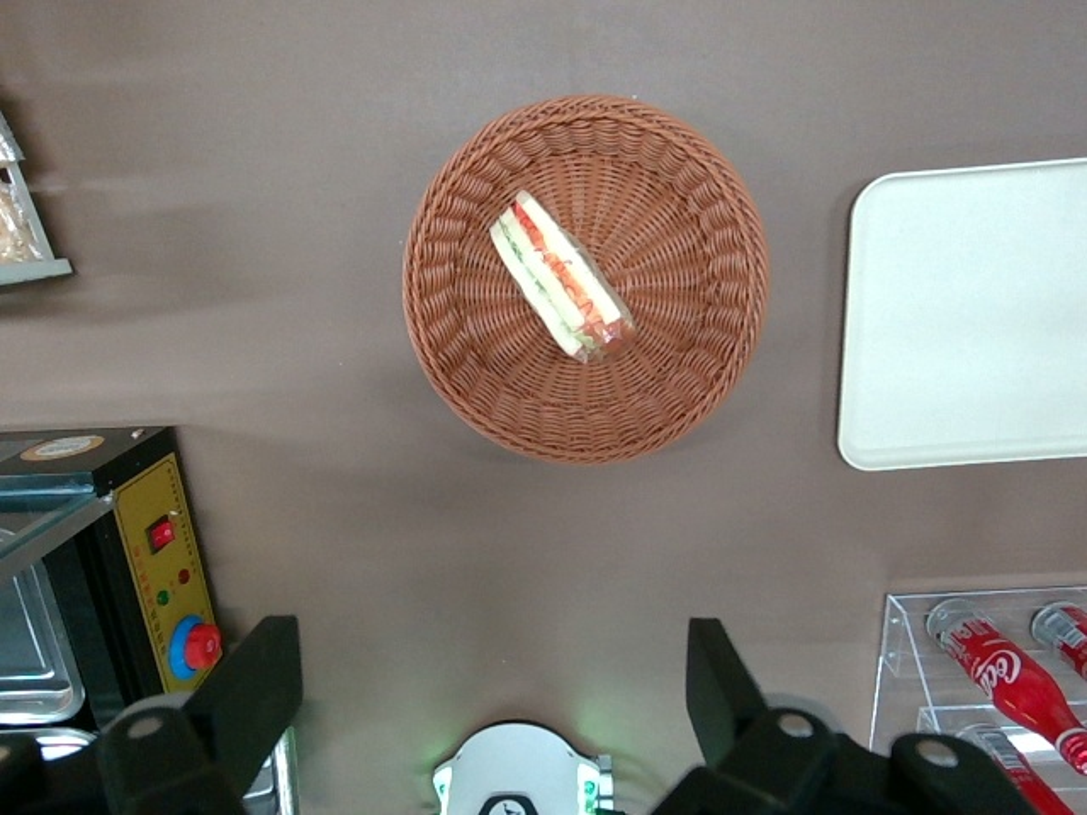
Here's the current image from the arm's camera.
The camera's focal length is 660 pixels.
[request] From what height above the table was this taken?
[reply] 58.9 cm
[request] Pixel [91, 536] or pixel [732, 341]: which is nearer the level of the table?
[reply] pixel [732, 341]
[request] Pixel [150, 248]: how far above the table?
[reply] 0.0 cm
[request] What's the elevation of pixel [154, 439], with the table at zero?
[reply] 3.6 cm
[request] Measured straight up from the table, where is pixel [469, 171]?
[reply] 4.7 cm
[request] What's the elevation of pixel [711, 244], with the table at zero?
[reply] 1.9 cm
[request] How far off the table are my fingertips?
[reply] 45.0 cm
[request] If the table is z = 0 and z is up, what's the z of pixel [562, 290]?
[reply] 10.8 cm
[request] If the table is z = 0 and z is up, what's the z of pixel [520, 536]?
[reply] 0.0 cm
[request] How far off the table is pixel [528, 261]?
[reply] 7.7 cm
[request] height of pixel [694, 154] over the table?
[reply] 5.9 cm
